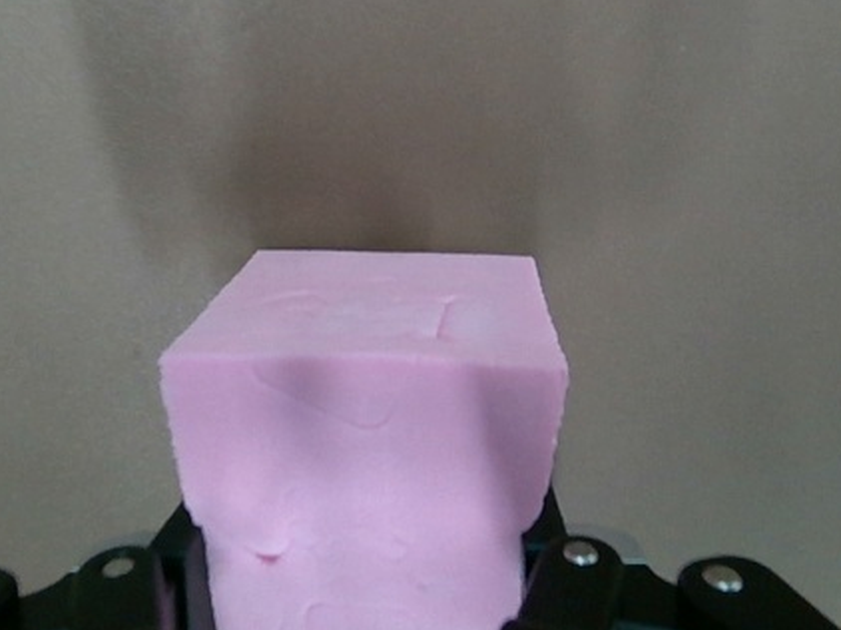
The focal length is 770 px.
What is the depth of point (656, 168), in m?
0.18
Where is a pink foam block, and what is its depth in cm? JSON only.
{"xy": [367, 399], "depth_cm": 11.1}
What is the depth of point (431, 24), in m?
0.17
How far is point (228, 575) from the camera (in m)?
0.12
